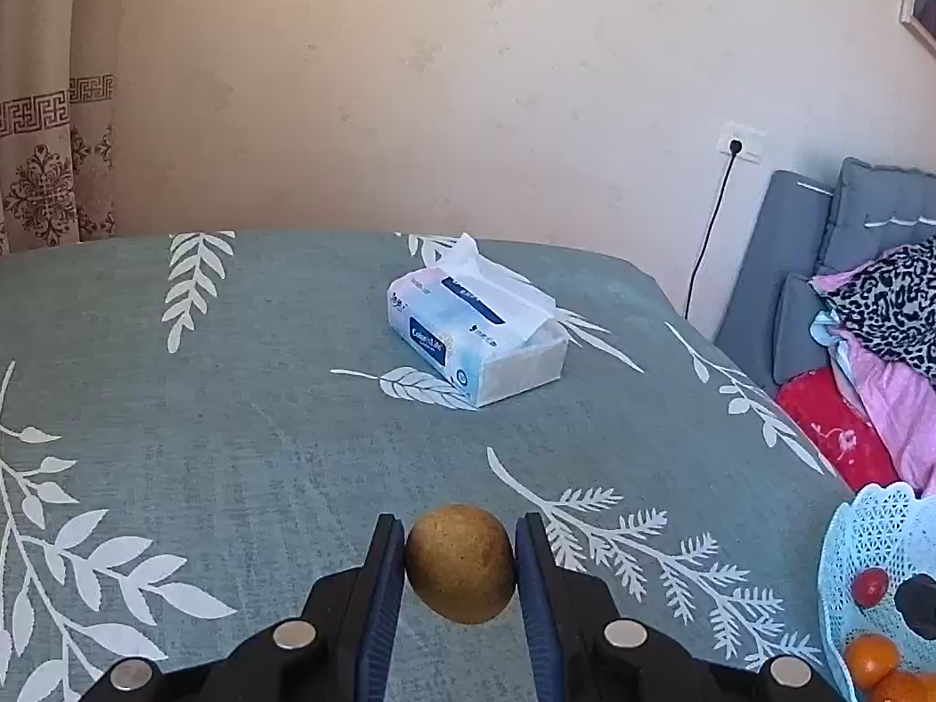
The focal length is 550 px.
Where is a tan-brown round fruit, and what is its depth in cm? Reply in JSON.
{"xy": [459, 560], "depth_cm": 11.7}
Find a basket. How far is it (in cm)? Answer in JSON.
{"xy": [902, 542], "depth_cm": 30.7}
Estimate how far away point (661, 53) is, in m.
1.084
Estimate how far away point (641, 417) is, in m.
0.433
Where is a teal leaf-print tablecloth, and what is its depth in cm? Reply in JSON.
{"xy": [108, 382], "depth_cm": 34.4}
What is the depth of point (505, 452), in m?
0.371
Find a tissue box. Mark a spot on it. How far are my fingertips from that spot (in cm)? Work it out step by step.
Where the fingertips would meet: at (457, 534), depth: about 13.1 cm
Tissue box: at (475, 342), depth: about 39.0 cm
Forward = object depth - fingertip depth = 39.0 - 13.1 = 25.9 cm
Right of the fingertips: about 1.2 cm
Down from the fingertips: about -6.9 cm
Straight-line distance = sqrt(forward^2 + right^2 + down^2) = sqrt(25.9^2 + 1.2^2 + (-6.9)^2) = 26.8 cm
